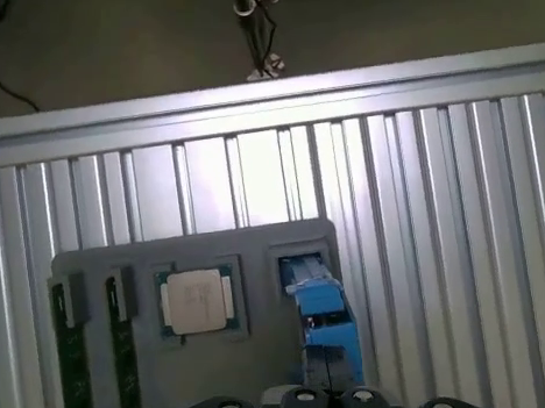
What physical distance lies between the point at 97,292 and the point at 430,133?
0.871 ft

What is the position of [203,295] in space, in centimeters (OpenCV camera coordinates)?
(-4.6, 6.2, 31.4)

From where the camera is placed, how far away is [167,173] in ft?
1.114

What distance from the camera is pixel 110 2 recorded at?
119.2 cm

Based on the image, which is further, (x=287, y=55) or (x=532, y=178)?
(x=287, y=55)

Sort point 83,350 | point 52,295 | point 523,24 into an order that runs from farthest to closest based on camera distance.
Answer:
1. point 523,24
2. point 83,350
3. point 52,295

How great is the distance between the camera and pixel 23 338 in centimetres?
34.2

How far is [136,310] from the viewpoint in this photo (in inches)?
12.77

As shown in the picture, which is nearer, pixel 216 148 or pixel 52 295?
pixel 52 295

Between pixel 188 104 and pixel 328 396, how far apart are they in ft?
0.870

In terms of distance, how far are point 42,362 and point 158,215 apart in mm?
136

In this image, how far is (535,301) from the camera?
1.075 feet

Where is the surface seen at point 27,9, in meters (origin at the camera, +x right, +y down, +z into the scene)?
(-0.649, -0.515, 1.198)

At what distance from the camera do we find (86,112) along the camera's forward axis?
33.8 centimetres

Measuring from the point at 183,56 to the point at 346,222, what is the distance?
0.977 metres

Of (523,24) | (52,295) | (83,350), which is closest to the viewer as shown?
(52,295)

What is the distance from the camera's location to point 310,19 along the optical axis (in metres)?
1.150

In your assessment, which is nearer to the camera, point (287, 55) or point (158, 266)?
point (158, 266)

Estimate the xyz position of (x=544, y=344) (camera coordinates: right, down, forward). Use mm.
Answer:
(196, 102, 327)

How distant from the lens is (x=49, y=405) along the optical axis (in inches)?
13.43

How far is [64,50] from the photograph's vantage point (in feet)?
3.915

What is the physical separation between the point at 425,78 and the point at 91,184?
26.0cm

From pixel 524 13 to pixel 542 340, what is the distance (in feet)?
3.624
